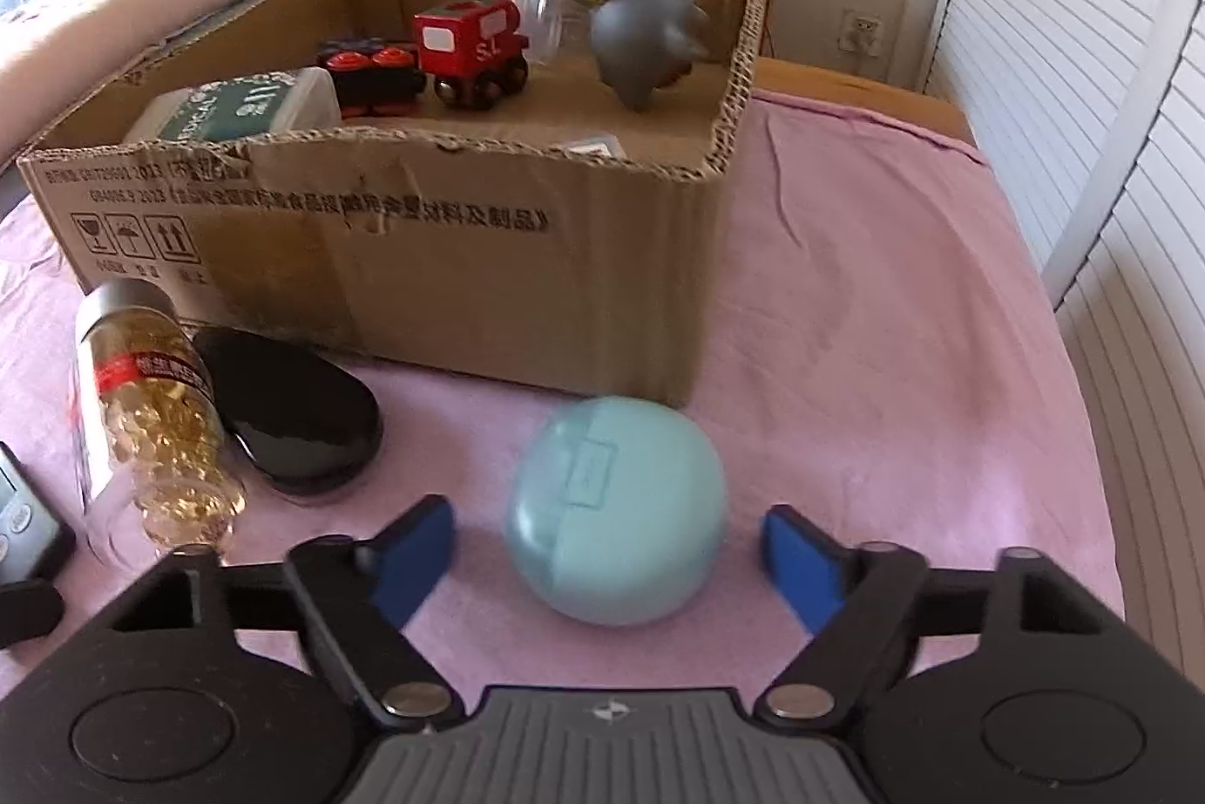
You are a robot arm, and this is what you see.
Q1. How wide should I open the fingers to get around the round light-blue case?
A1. Approximately 4.3 centimetres.

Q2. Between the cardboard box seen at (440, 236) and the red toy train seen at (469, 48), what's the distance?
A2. Approximately 14.9 centimetres.

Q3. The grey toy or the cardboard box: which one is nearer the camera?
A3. The cardboard box.

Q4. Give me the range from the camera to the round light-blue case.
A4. Approximately 12.6 centimetres.

